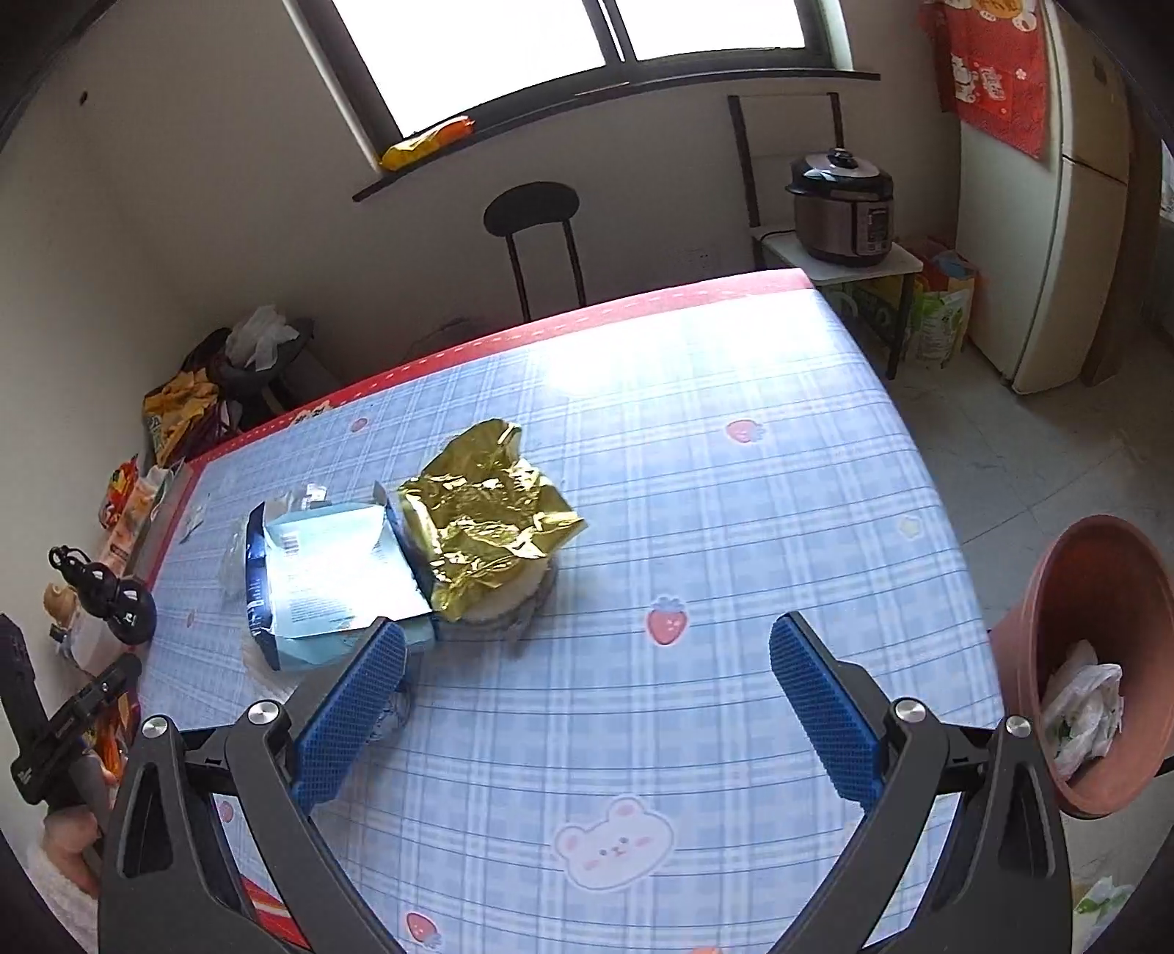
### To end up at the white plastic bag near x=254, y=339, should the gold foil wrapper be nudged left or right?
left

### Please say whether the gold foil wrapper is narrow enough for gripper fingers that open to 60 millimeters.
no

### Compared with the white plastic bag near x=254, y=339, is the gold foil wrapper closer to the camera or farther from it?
closer

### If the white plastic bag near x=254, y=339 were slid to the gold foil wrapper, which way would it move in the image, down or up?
down

